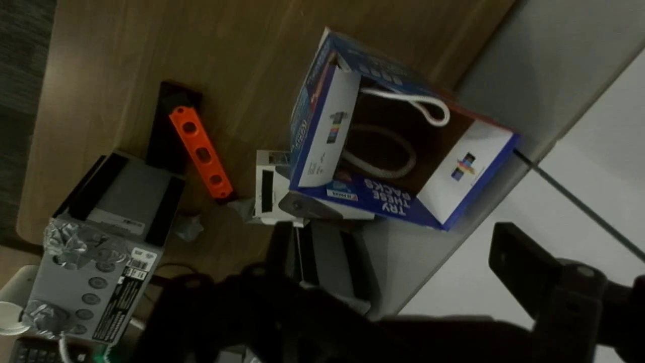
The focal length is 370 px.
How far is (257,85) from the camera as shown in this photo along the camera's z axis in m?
0.628

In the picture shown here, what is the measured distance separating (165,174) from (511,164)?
570mm

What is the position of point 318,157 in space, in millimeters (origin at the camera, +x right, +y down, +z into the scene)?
(-7, -33, 459)

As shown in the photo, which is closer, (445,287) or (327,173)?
(327,173)

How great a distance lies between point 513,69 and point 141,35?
57.5 cm

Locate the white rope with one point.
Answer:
(412, 159)

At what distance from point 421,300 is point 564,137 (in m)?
0.307

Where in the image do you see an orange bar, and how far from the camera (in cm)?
[203,167], 66.3 cm

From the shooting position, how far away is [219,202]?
0.723 m

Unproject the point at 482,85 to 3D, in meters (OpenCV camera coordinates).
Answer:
(0.266, -0.165, 0.621)

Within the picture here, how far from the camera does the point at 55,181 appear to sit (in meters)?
0.681

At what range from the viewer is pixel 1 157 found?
54.96 inches

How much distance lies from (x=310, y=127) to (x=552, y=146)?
0.311m

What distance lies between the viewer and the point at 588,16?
0.485 m

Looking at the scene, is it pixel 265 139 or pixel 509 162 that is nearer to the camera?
pixel 509 162

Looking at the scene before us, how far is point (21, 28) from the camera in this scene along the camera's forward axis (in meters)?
1.168

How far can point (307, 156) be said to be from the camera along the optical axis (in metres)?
0.448

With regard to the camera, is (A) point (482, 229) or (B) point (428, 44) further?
(B) point (428, 44)

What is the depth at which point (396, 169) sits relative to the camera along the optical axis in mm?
687
